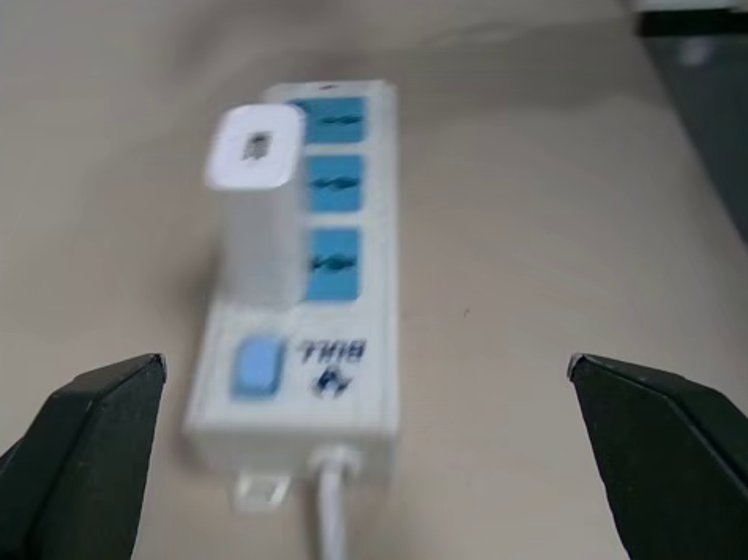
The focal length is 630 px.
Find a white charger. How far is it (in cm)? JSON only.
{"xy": [253, 207], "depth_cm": 15.8}
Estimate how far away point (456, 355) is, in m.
0.214
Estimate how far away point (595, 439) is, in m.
0.097
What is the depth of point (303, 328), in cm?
18.0
